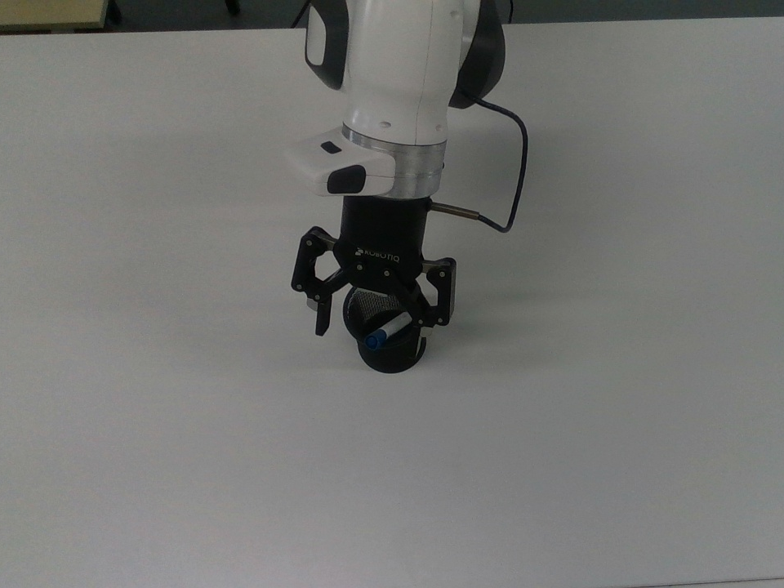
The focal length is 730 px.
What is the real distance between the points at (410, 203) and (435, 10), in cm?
15.9
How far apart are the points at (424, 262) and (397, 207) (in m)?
0.072
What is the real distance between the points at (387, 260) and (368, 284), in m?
0.032
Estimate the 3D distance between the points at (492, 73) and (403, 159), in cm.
15.0
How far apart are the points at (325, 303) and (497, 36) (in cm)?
29.5
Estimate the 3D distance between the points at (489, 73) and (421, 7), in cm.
14.5
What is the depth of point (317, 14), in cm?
60.9
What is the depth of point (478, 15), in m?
0.660
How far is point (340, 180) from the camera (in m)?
0.570
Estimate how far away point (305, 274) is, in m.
0.674
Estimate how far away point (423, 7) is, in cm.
53.6
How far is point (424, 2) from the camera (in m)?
0.535
